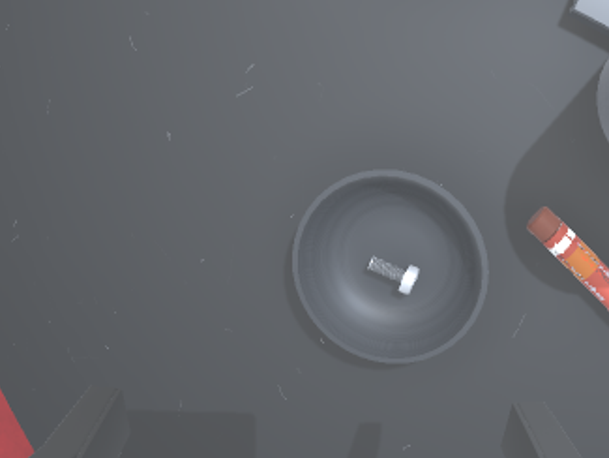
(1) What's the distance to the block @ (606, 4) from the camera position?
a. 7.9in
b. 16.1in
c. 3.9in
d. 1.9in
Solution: a
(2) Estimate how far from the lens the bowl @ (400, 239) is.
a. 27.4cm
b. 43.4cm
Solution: a
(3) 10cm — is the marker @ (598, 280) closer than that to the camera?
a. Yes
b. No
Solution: b
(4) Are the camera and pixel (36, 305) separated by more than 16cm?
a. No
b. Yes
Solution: b
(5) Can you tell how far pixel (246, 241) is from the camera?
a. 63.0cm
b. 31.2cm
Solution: b
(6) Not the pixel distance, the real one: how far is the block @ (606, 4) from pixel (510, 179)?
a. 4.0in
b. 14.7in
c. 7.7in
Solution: a
